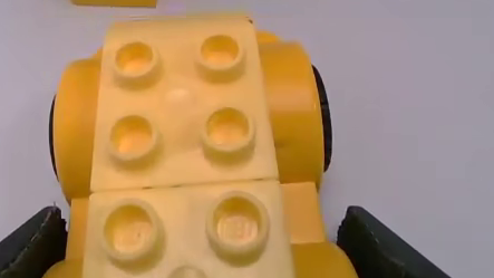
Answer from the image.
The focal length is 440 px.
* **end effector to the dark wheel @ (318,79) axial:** 16 mm
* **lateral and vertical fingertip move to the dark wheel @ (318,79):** 26 mm right, then 30 mm up
